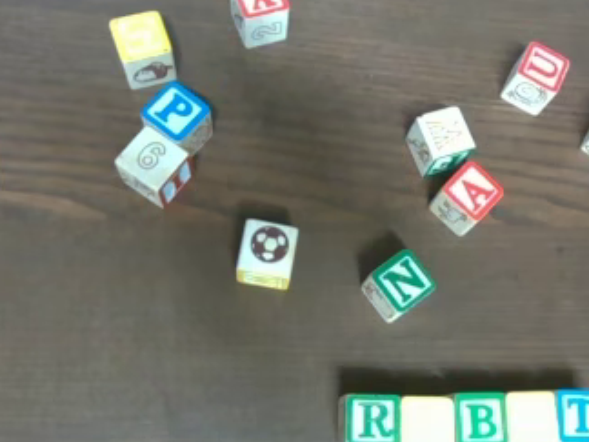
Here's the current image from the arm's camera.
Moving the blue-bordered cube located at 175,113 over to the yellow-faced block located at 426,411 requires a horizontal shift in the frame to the right.
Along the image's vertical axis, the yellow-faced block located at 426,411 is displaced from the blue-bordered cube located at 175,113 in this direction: down.
